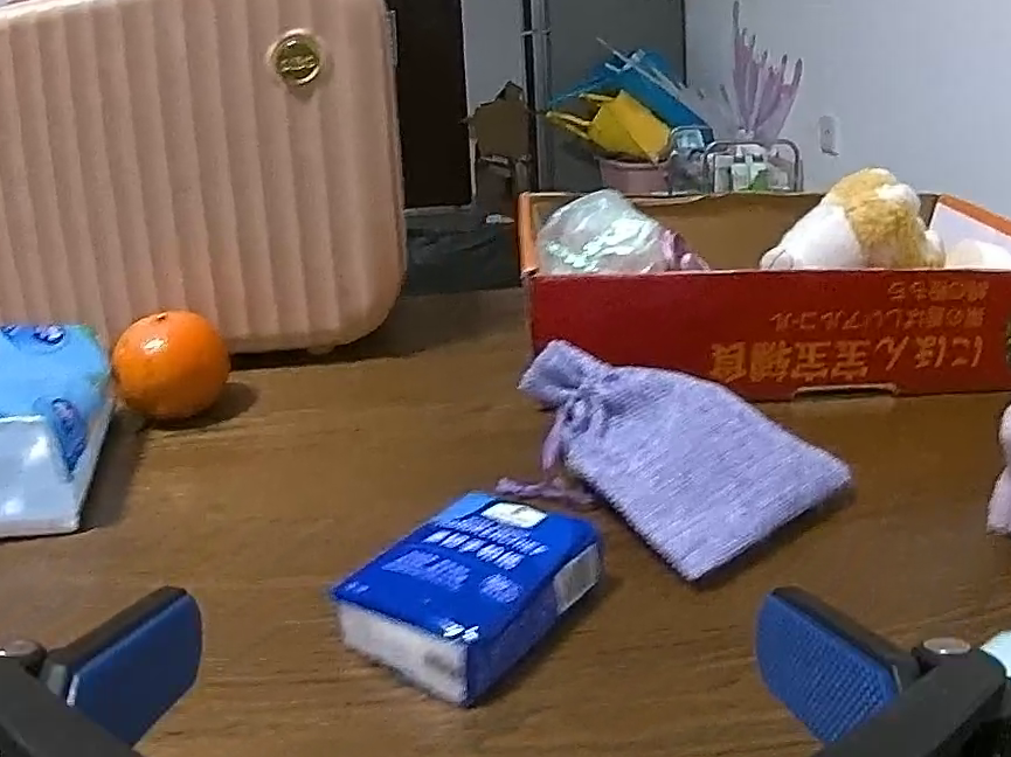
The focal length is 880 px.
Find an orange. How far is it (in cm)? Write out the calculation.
Position in the image: (171, 362)
Edge pixels: (157, 314), (185, 419)
Span in pixels = sqrt((185 - 157)^2 + (419 - 314)^2) = 109 px
Physical span ≈ 5.7 cm
Distance = focal length * physical span / span in pixels = 880 * 5.7 / 109 = 46.0 cm
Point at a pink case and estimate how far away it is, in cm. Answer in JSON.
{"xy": [112, 146], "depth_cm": 45.5}
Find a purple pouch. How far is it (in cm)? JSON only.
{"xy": [691, 463], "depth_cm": 31.7}
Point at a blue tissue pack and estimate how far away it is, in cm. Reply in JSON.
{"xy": [457, 599], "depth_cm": 25.2}
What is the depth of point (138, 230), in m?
0.47
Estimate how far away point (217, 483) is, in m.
0.38
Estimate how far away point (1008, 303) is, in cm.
40.2
